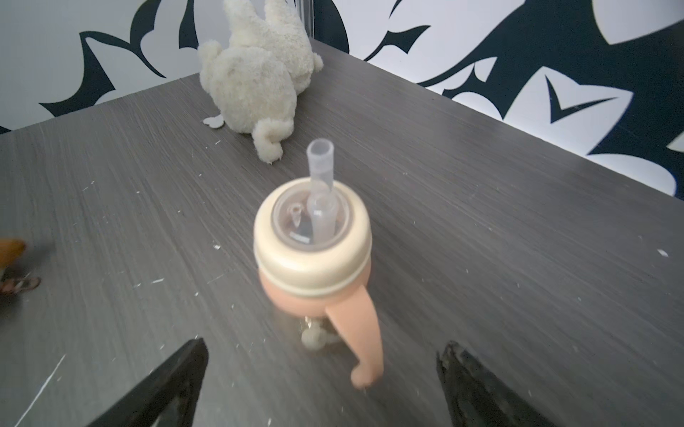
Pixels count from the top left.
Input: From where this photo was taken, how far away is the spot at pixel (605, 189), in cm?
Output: 29.4 cm
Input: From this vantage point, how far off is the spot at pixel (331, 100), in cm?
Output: 43.5 cm
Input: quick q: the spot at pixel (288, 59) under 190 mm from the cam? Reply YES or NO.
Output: NO
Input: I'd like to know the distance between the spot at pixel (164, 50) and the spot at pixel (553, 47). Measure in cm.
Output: 69.0 cm
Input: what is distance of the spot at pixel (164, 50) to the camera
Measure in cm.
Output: 50.4 cm
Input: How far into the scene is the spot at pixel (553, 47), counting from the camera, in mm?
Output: 333 mm
